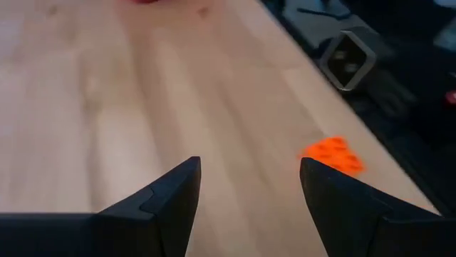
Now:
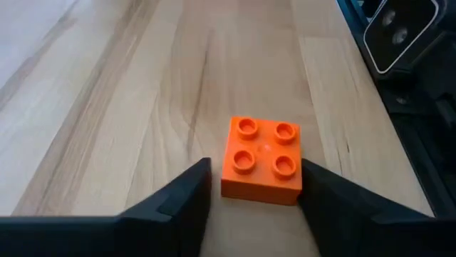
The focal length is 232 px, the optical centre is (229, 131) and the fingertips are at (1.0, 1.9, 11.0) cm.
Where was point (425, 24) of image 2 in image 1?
[365, 63]
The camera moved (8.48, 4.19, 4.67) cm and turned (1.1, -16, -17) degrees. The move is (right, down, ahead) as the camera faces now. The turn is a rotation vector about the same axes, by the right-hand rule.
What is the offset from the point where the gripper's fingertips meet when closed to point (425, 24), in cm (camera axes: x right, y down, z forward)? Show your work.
Same point in image 1: (365, 63)
Lens distortion: small
With the camera's turn undone = (365, 63) rotated by (-1.1, 16, 17) degrees = (490, 115)
Shift in y = 115 − 24 = 91 px
Pixels from centre = 115 − 131 = -16 px
Depth = (focal length × move down − pixels from centre × move ahead) / shift = (232 × 4.19 − (-16) × 4.67) / 91 = (972.08 − (-74.72)) / 91 = 1046.8 / 91 = 11.5 cm
Right of the camera = (x − centre x) × depth / focal length = (425 − 229) × 11.5 / 232 = 9.7 cm
Down from the camera = (y − centre y) × depth / focal length = (24 − 131) × 11.5 / 232 = -5.3 cm
From the fingertips = (right, down, depth) − fingertips = (9.7, -5.3, 11.5) − (1.0, 1.9, 11.0) = (8.7, -7.2, 0.5) cm
Between the fingers? no
